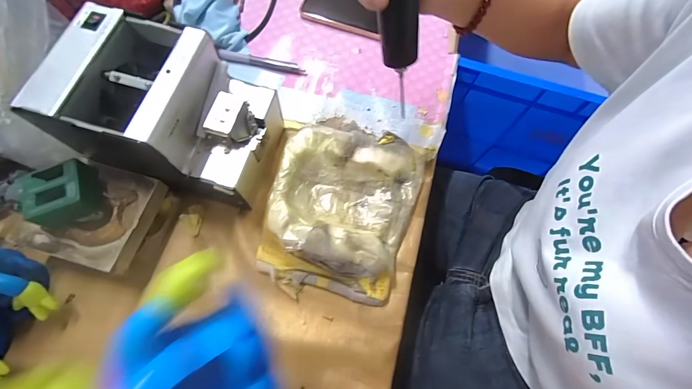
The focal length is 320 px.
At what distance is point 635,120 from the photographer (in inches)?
8.64

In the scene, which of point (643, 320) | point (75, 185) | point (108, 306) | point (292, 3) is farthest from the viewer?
point (292, 3)

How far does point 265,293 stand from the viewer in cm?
36.0

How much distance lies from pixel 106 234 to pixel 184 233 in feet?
0.246

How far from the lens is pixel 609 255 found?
0.744 feet

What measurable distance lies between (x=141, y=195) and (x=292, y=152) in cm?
17.0

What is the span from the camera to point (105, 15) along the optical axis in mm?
307

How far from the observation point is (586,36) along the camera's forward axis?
287 mm

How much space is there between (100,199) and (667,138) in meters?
0.476

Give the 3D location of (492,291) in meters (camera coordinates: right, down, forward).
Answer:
(0.181, 0.120, 0.397)

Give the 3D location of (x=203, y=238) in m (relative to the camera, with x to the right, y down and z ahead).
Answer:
(-0.168, 0.052, 0.380)

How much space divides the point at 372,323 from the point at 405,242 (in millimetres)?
99

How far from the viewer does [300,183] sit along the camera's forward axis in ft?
1.243

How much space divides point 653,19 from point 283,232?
0.350 meters

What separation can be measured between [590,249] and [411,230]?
0.182 metres

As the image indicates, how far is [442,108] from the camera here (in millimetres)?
450

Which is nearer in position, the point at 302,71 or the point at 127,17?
the point at 127,17

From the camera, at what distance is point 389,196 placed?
0.382 metres

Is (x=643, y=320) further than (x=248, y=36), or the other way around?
(x=248, y=36)

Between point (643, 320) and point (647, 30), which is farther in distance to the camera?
point (647, 30)

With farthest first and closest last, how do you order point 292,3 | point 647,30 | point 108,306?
point 292,3, point 108,306, point 647,30

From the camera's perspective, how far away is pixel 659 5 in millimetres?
229

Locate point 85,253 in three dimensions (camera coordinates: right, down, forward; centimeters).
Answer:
(-26.1, 6.0, 32.2)
